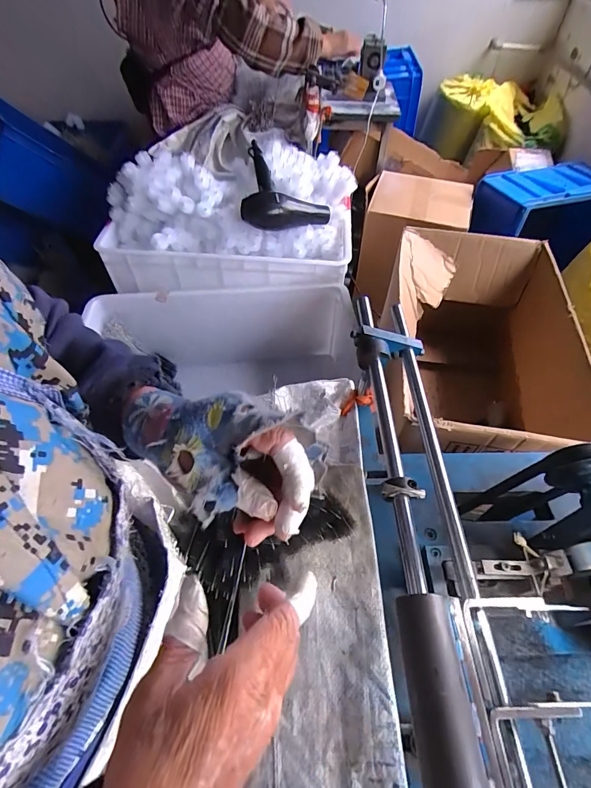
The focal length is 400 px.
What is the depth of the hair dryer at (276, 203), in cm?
100.8
